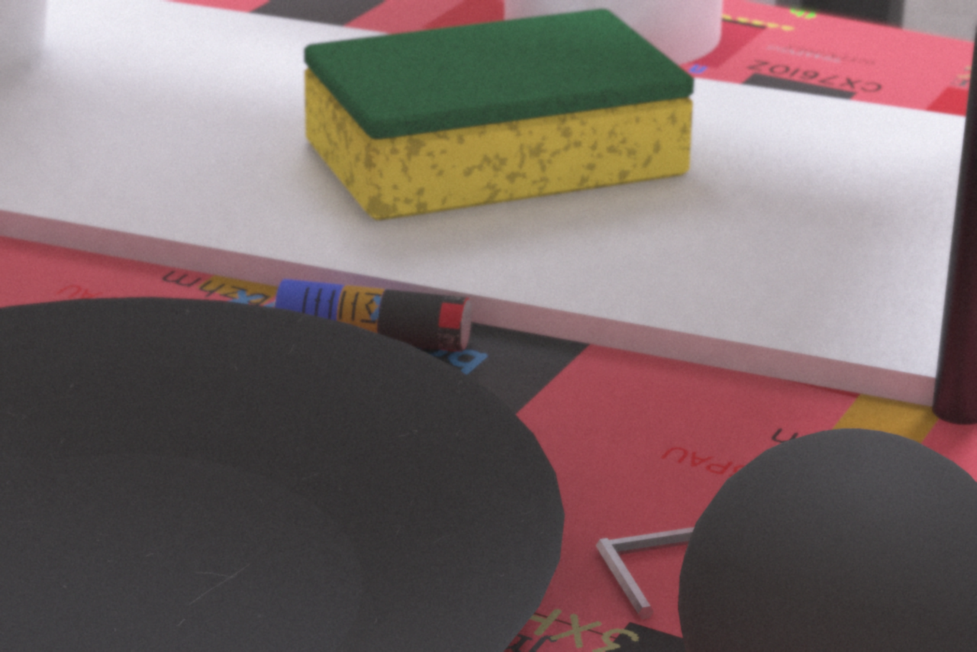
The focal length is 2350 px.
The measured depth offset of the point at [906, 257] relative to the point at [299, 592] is 142 millimetres.
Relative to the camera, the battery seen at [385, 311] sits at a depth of 608 millimetres.
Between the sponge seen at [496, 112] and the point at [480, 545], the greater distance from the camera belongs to the sponge seen at [496, 112].
